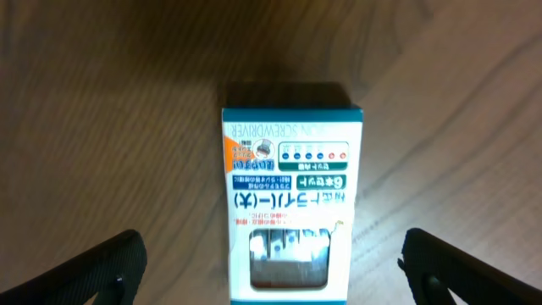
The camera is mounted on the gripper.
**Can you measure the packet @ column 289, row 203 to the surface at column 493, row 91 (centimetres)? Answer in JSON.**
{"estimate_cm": 13.5}

